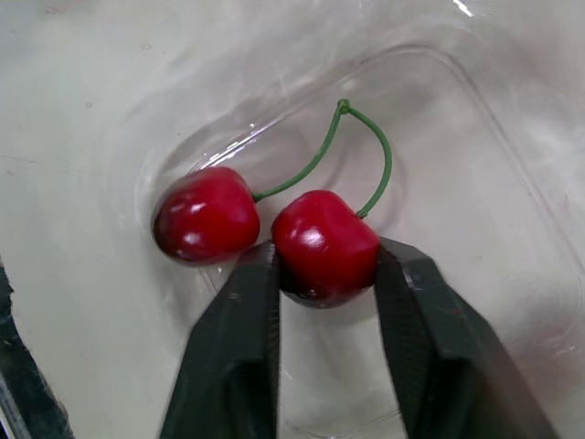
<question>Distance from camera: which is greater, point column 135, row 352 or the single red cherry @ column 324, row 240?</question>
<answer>Point column 135, row 352</answer>
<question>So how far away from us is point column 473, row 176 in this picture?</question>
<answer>10.5 cm</answer>
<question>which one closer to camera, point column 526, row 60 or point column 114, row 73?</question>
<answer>Point column 526, row 60</answer>
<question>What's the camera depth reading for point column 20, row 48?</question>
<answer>13.1 cm</answer>
